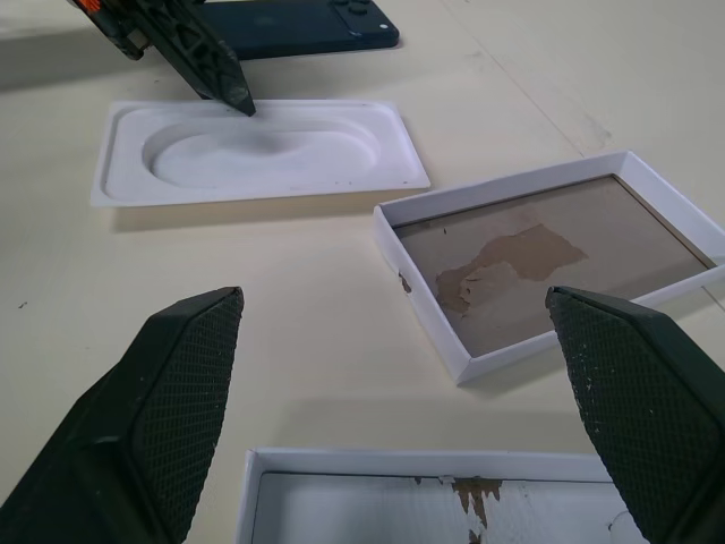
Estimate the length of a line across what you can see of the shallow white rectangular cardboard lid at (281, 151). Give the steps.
Actual span ≈ 18.4 cm
Edges: (100, 154), (414, 149)
Apparent span = √((414 − 100)² + (154 − 149)²) = 314 px
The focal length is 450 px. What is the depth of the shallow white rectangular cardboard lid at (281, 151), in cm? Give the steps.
Depth = focal length × actual span ÷ apparent span = 450 × 18.4 ÷ 314 = 26.4 cm
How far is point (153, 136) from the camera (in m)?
0.26
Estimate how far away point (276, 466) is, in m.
0.16
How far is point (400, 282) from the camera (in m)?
0.23
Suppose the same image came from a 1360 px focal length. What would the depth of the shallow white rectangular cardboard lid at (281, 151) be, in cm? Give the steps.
Depth = focal length × actual span ÷ apparent span = 1360 × 18.4 ÷ 314 = 79.7 cm
